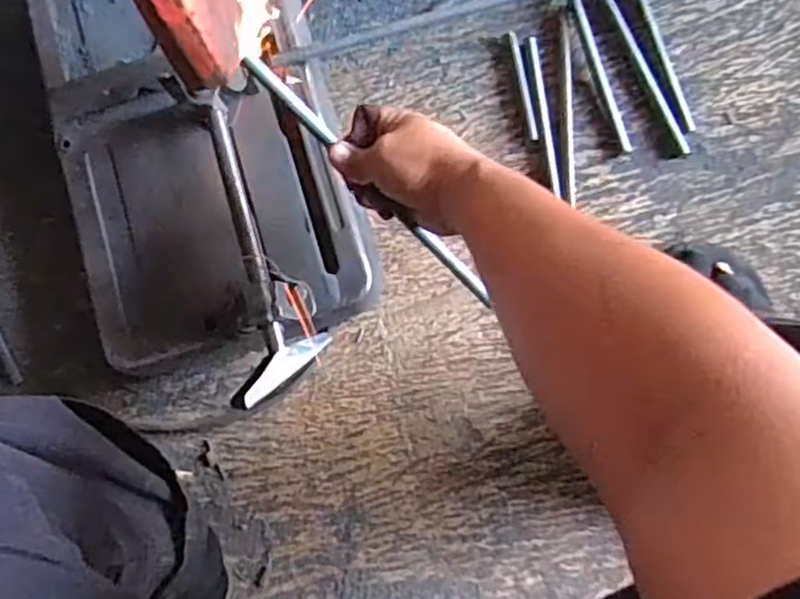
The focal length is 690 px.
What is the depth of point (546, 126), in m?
0.666
